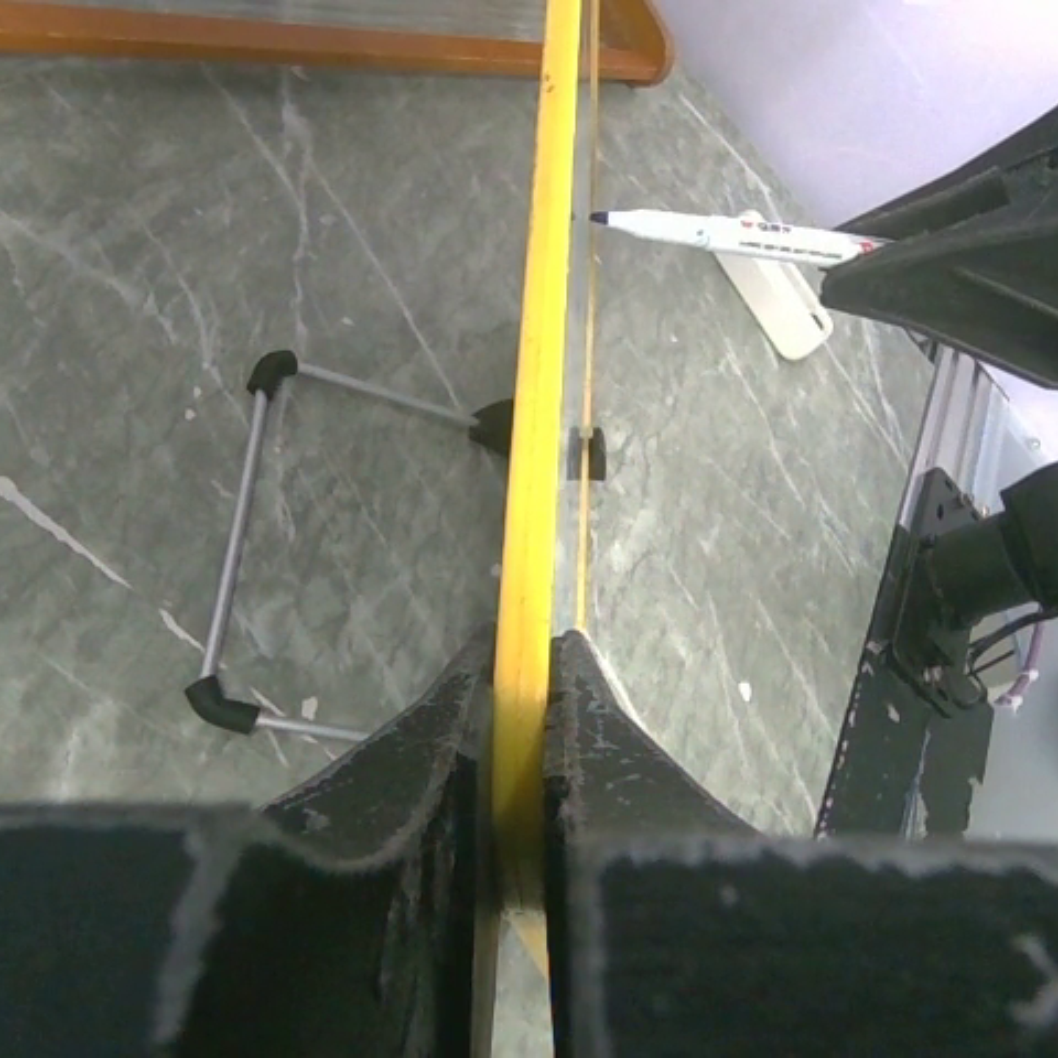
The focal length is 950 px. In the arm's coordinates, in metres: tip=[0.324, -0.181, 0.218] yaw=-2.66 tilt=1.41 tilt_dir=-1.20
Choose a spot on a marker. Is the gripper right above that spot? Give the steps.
Marker: pixel (746, 236)
Spot straight below the gripper: (151, 836)
Error right in the picture ≈ 0.079 m
Error up in the picture ≈ 0.148 m
Picture right, in the arm's axes = (cos(yaw), sin(yaw)) = (cos(-2.66), sin(-2.66)) = (-0.886, -0.463)
Picture up, in the arm's axes = (-sin(yaw), cos(yaw)) = (0.463, -0.886)
Move = error right × picture right + error up × picture up = 0.079 × (-0.886, -0.463) + 0.148 × (0.463, -0.886) = (-0.001, -0.168) m
Goal = tip + move = (0.324, -0.181) + (-0.001, -0.168) = (0.323, -0.349) m
Length of the move = √((-0.001)² + (-0.168)²) = 0.168 m
Lined up (within 0.02 m)? 0.168 ≥ 0.02, so no
